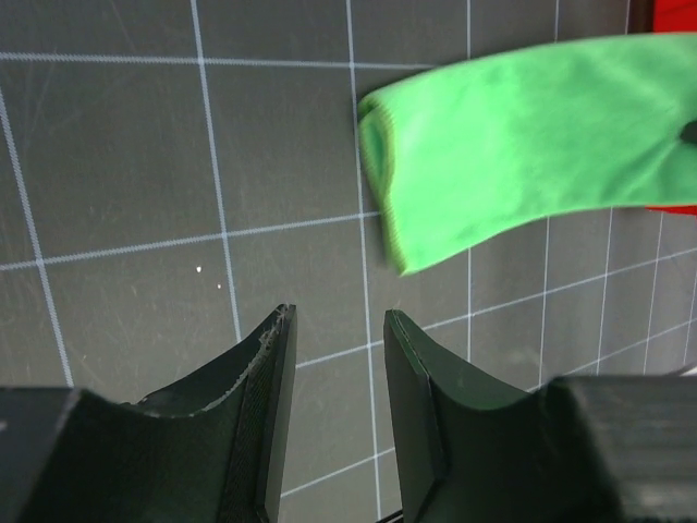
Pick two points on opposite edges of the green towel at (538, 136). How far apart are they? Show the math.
Real size: about 14.6 cm
Opposite edges: (518, 51), (558, 214)
Size in pixels = sqrt((558 - 518)^2 + (214 - 51)^2) = 168 px
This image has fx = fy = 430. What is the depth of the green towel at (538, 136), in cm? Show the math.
Distance = focal length * real size / size in pixels = 430 * 14.6 / 168 = 37.4 cm
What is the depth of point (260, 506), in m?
0.086
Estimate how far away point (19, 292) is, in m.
0.238
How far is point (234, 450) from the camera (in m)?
0.067
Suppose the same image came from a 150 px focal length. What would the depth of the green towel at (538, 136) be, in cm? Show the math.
Distance = focal length * real size / size in pixels = 150 * 14.6 / 168 = 13.0 cm
